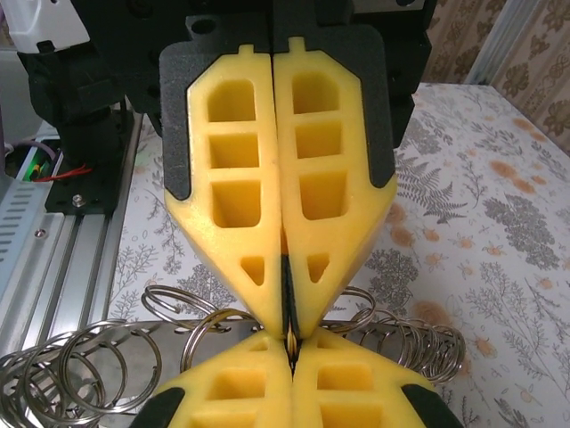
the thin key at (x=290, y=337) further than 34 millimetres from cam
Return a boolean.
true
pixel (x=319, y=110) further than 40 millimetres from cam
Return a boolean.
true
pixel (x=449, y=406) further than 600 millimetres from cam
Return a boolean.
false
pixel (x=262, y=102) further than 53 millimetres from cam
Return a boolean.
true
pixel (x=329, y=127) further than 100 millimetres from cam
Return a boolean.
false
